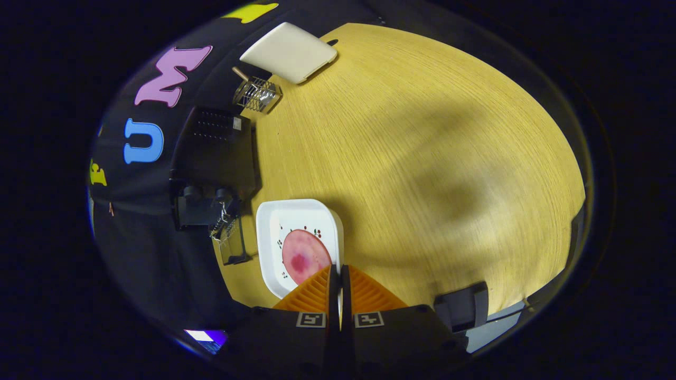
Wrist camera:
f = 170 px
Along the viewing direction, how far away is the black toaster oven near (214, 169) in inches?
9.9 inches
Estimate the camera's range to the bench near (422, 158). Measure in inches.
6.1 inches
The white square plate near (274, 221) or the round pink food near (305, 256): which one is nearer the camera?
The round pink food
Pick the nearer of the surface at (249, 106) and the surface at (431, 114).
The surface at (431, 114)
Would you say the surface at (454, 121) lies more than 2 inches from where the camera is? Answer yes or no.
Yes
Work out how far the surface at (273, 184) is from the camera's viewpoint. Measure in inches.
11.7 inches
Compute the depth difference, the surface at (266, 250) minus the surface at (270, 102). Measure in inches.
-3.2 inches
